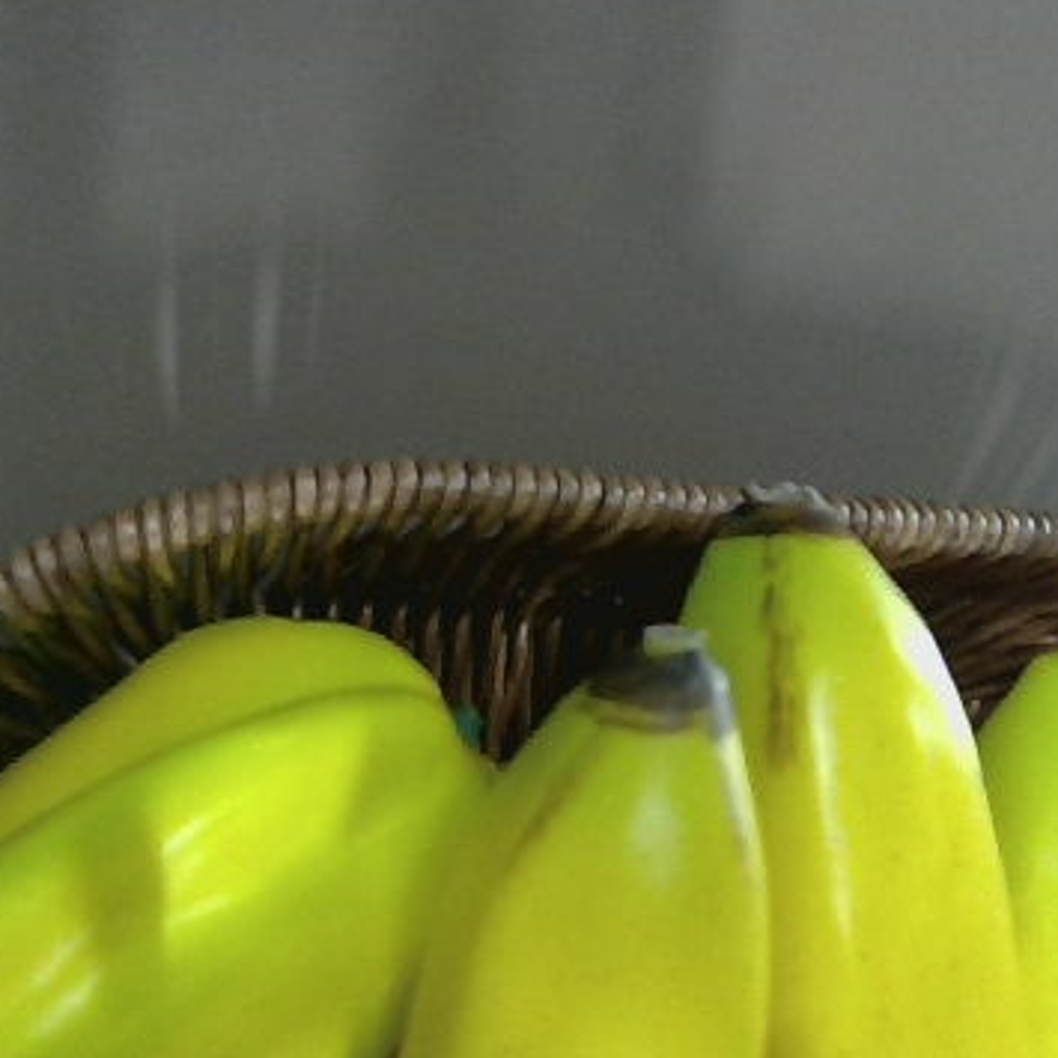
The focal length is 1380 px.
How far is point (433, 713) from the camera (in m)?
0.174
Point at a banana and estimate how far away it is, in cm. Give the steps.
Location: (591, 982)
Endpoints: (445, 891), (764, 891)
Apparent size = 764 - 445 = 319 px
True size: about 3.3 cm
Depth = focal length * true size / apparent size = 1380 * 3.3 / 319 = 14.3 cm
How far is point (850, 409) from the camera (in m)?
0.244
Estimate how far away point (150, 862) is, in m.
0.164
